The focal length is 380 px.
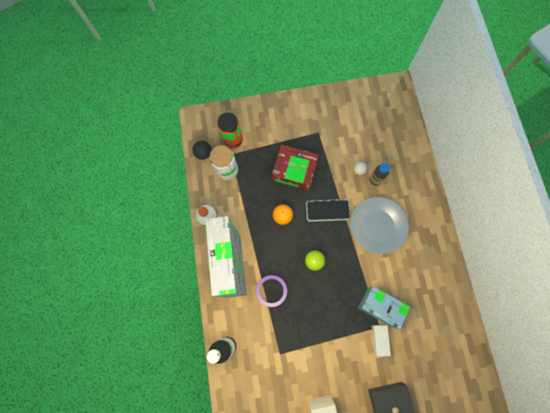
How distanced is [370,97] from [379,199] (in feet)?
1.288

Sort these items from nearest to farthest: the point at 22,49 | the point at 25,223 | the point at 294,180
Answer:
the point at 294,180 → the point at 25,223 → the point at 22,49

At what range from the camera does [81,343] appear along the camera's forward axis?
6.092ft

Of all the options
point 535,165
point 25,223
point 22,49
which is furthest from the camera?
point 22,49

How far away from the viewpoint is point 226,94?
7.160 ft

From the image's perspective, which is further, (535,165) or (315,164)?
(315,164)

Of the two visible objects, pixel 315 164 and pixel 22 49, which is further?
pixel 22 49

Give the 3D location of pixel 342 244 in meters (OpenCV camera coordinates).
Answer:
(0.221, 0.126, 1.240)

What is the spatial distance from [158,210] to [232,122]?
0.992 metres

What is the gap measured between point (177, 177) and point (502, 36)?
207.2cm

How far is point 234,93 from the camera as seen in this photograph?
2.183m

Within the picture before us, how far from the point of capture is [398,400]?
1070mm

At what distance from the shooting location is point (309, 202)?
4.168 ft

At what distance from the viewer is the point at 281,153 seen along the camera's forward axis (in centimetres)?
126.8

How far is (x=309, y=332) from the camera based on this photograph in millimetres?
1174

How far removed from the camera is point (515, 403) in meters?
1.065

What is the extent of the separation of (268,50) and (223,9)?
1.356ft

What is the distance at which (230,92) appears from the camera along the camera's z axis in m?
2.185

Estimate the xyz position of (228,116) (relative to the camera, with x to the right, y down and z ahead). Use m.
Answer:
(-0.149, -0.288, 1.209)

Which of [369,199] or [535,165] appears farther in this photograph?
[369,199]

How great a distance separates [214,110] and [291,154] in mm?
347

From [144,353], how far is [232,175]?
3.648 ft

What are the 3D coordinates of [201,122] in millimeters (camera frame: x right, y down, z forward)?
(-268, -303, 1366)
